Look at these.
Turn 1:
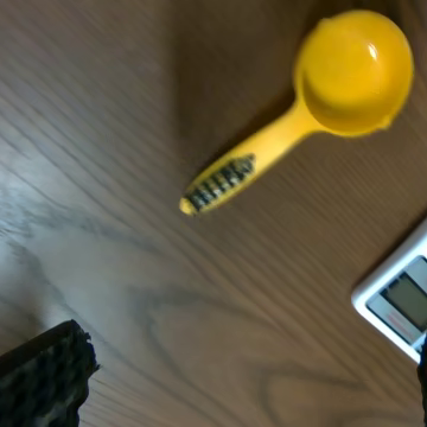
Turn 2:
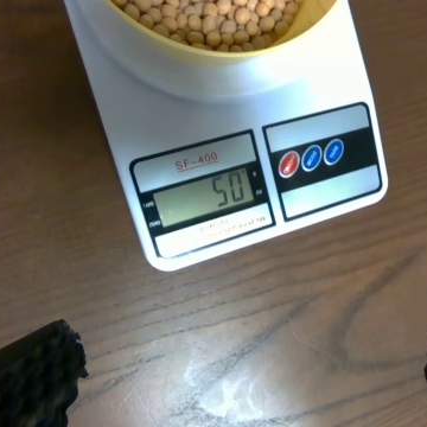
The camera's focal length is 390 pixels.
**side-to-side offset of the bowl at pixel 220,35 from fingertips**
Left: 0.016 meters

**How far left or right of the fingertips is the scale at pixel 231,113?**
Left: 0.014 meters

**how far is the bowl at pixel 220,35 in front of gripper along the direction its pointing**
~0.118 meters

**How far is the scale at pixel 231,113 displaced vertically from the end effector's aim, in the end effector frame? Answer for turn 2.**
Up: 0.030 meters

